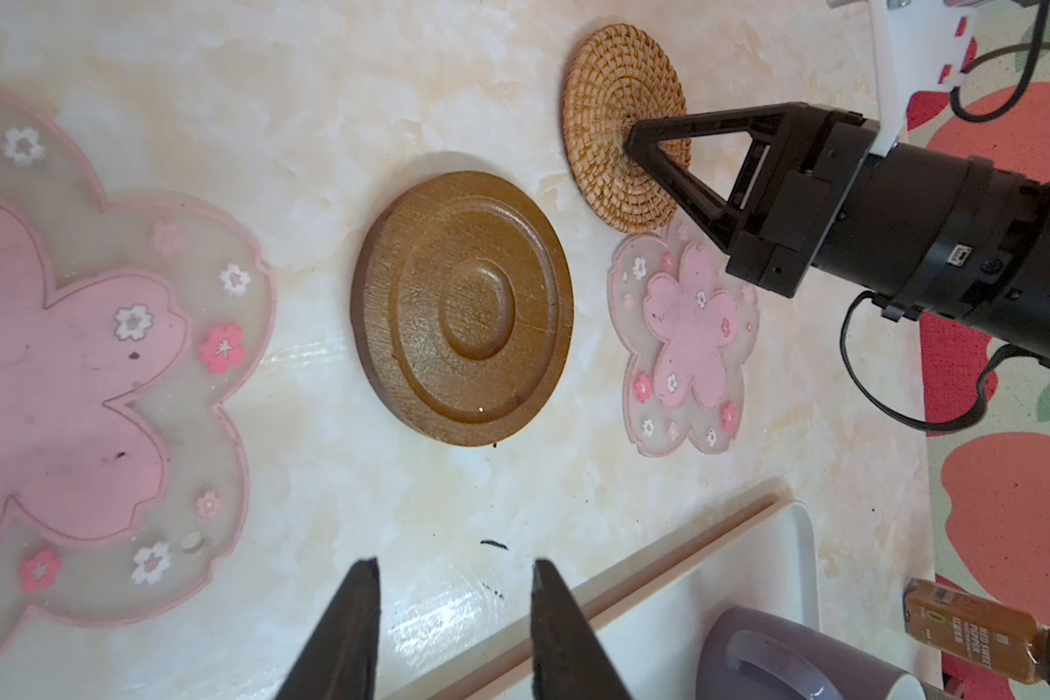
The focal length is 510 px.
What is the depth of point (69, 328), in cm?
14.9
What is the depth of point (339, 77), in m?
0.20
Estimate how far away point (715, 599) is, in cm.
32.3
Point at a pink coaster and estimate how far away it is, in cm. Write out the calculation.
Position in the image: (686, 316)
Edge pixels: (671, 219), (703, 451)
Size in pixels = √((703 − 671)² + (451 − 219)²) = 234 px
Real size ≈ 13.7 cm
Distance from the camera = focal length × real size ÷ size in pixels = 510 × 13.7 ÷ 234 = 29.9 cm
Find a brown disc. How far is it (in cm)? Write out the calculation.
Position in the image: (461, 282)
Edge pixels: (429, 180), (497, 440)
Size in pixels = √((497 − 429)² + (440 − 180)²) = 269 px
Real size ≈ 10.7 cm
Distance from the camera = focal length × real size ÷ size in pixels = 510 × 10.7 ÷ 269 = 20.3 cm
